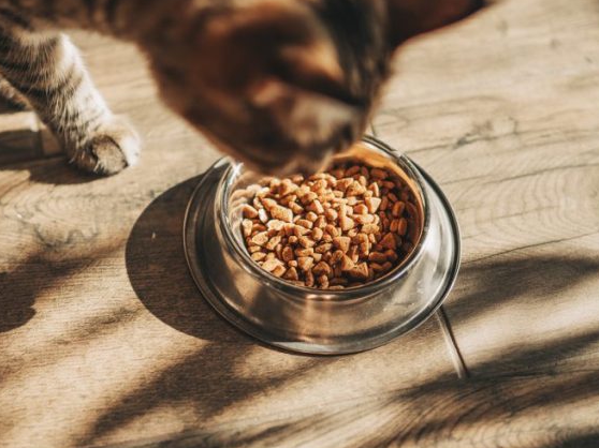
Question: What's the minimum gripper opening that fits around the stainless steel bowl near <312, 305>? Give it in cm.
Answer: Approximately 16.8 cm

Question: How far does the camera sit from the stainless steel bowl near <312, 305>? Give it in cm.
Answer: Approximately 59.6 cm

